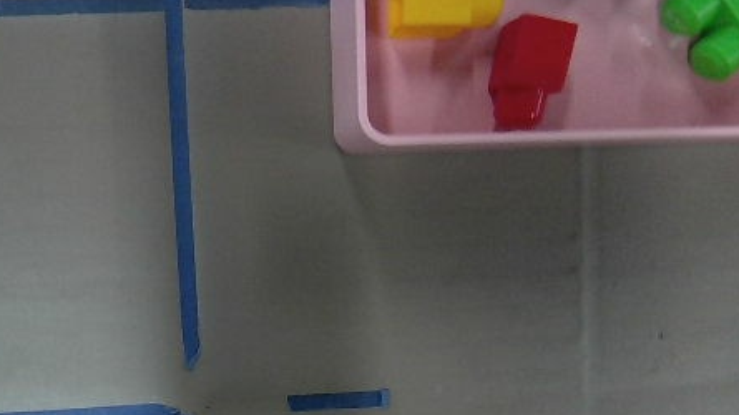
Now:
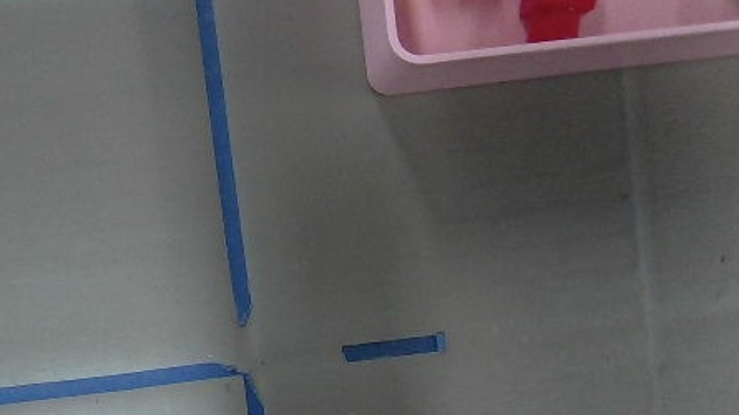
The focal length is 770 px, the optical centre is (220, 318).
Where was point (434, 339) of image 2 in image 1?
[379, 394]
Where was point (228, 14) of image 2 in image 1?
[197, 52]
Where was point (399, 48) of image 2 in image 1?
[369, 128]
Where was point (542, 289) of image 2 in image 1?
[486, 353]
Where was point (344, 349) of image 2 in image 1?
[290, 398]
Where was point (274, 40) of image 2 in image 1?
[243, 83]
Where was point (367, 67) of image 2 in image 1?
[335, 125]
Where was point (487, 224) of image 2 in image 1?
[439, 286]
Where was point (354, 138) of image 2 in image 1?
[315, 189]
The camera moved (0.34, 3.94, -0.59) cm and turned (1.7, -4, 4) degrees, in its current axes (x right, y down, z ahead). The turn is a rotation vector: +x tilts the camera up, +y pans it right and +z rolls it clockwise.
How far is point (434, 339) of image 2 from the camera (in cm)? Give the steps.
Same point in image 1: (379, 394)
Lens distortion: small
With the camera's turn undone = (379, 394) rotated by (-1.7, 4, -4) degrees = (442, 405)
Parallax in y = 405 − 339 = 66 px
Pixels from centre = 405 − 318 = 87 px
Depth = (focal length × move down − pixels from centre × move ahead) / parallax = (770 × 3.94 − 87 × (-0.59)) / 66 = (3033.8 − (-51.33)) / 66 = 3085.13 / 66 = 46.7 cm
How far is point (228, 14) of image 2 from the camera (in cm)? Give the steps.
Same point in image 1: (197, 52)
Lens distortion: small
With the camera's turn undone = (197, 52) rotated by (-1.7, 4, -4) degrees = (233, 78)
Parallax in y = 78 − 14 = 64 px
Pixels from centre = 78 − 318 = -240 px
Depth = (focal length × move down − pixels from centre × move ahead) / parallax = (770 × 3.94 − (-240) × (-0.59)) / 64 = (3033.8 − 141.6) / 64 = 2892.2 / 64 = 45.2 cm
